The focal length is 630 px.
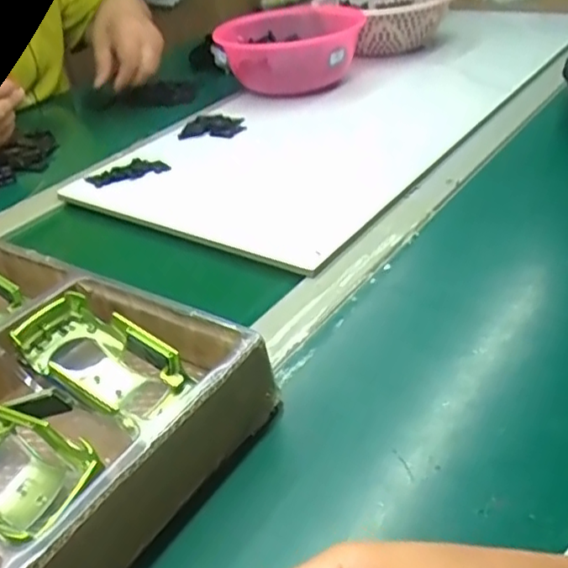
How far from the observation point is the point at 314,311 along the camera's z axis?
17.38 inches

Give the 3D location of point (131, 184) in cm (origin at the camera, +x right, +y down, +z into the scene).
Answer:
(-15.7, -10.2, 65.0)

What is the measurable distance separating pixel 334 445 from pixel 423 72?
2.108 ft

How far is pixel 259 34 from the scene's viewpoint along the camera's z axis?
894 mm

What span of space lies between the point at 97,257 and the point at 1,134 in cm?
20.6

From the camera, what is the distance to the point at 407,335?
16.59 inches

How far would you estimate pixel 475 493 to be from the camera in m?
0.318

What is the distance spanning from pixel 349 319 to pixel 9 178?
0.462 metres

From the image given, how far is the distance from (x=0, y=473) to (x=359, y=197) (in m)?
0.409

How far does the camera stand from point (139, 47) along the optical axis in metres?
0.764

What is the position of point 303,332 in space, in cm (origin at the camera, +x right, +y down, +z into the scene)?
(1.3, 3.3, 43.1)

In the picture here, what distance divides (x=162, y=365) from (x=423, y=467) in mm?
162

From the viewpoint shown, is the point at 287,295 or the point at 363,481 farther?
the point at 287,295

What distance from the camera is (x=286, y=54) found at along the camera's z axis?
0.743m

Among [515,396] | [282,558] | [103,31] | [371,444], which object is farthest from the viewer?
[103,31]

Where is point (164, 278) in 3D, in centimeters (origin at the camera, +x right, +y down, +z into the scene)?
(-10.8, -0.5, 57.2)

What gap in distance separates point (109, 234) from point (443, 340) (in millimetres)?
346

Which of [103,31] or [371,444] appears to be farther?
[103,31]

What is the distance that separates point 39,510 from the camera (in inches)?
12.42

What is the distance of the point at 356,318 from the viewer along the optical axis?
0.439 meters

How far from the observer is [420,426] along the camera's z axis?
0.355m

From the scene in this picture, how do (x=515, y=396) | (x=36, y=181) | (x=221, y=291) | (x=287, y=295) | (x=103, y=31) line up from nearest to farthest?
(x=287, y=295), (x=221, y=291), (x=515, y=396), (x=36, y=181), (x=103, y=31)

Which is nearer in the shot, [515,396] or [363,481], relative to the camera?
[363,481]
